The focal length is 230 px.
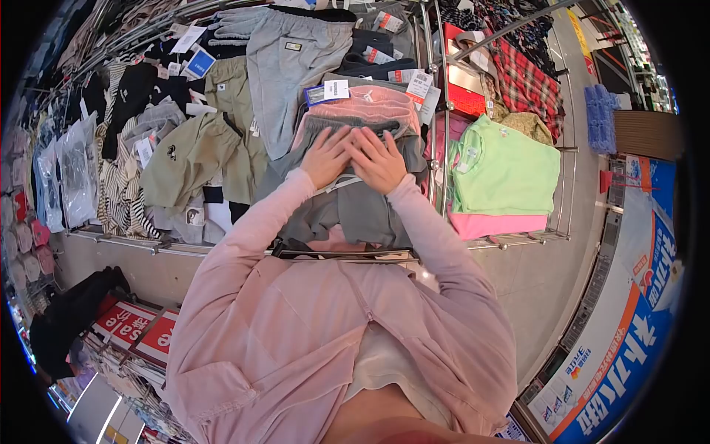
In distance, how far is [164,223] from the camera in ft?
1.682

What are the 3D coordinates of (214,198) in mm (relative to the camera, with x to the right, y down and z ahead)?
(-369, -30, 574)

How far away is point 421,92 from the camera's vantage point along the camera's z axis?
17.21 inches

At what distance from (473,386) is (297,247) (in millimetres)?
541

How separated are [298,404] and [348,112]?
1.646 feet

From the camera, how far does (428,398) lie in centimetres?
14.1

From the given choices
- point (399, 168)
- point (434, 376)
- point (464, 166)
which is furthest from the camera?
point (464, 166)

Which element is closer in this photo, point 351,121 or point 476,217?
point 351,121

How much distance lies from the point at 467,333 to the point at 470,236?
427mm

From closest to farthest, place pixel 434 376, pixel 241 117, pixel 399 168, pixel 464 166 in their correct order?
pixel 434 376 → pixel 399 168 → pixel 241 117 → pixel 464 166

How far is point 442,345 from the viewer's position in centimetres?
21.1

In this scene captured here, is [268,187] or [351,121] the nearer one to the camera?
[351,121]

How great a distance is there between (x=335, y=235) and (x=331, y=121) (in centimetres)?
29.1

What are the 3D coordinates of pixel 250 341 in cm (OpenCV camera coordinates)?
(-9.3, 13.2, 18.5)

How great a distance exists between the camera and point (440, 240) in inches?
15.28

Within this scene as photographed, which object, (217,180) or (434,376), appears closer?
(434,376)

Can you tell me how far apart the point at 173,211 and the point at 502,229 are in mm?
1053

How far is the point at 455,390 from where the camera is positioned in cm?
13.9

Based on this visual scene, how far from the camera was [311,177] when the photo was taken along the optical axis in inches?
17.94

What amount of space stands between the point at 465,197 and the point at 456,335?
43.8cm

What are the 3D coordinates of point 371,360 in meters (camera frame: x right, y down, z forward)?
(0.027, 0.147, 0.184)

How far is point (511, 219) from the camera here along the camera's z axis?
64.2cm

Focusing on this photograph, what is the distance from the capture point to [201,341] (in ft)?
0.534
